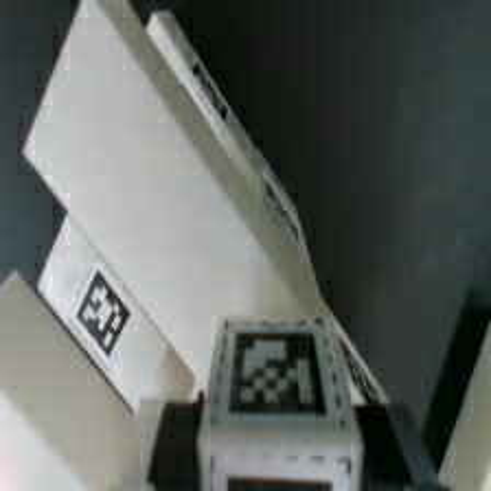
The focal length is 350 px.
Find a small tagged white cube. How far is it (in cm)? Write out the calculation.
Pixel: (279, 413)
Edges: (204, 404), (349, 404)
Size in the image = 349 - 204 = 145 px
Actual size: about 2.8 cm
Depth = focal length * actual size / size in the image = 350 * 2.8 / 145 = 6.8 cm
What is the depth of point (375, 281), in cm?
20.6
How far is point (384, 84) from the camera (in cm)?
18.6
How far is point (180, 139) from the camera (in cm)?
9.0
